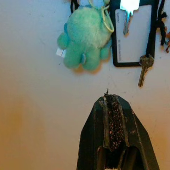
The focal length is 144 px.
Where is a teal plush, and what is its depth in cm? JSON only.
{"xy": [84, 38], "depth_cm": 20.8}
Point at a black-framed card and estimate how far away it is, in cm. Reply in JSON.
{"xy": [135, 37], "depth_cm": 22.6}
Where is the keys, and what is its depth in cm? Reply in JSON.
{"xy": [143, 70], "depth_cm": 23.7}
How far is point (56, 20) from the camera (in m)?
0.255
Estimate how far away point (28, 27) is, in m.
0.274
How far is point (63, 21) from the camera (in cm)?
25.2
